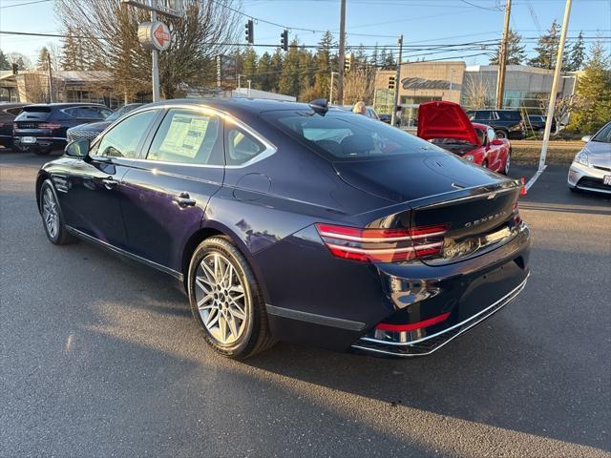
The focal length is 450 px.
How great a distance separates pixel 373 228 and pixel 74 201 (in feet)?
11.2

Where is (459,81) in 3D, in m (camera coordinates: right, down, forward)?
(16.88, -16.15, 49.59)

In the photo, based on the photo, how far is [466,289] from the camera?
2.39 m

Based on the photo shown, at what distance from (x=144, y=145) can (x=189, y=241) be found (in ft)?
3.54

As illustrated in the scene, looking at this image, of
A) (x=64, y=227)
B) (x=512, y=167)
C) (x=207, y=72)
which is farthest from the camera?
(x=207, y=72)

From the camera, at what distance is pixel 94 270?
4.43 meters

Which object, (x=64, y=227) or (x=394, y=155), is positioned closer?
(x=394, y=155)

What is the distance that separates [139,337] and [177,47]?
19.8 m

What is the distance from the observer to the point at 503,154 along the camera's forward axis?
31.5 ft

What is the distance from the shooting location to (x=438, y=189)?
2.45m

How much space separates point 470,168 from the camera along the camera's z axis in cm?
301

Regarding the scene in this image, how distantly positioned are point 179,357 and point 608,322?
10.5ft

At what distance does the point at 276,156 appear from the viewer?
8.82ft

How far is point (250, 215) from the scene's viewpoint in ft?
8.53

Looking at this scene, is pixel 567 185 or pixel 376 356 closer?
pixel 376 356

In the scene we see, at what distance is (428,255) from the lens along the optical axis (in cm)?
228

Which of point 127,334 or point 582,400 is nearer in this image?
point 582,400

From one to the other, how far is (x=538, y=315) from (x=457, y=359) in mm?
1073

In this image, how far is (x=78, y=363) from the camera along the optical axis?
2861 mm

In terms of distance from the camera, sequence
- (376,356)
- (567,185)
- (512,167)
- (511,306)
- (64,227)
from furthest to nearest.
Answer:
(512,167) > (567,185) > (64,227) > (511,306) > (376,356)

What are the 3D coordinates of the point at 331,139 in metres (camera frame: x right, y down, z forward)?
(0.17, -0.58, 2.92)

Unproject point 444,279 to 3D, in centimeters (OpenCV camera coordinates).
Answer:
(69, 25, 227)

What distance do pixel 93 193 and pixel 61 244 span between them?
1399 mm
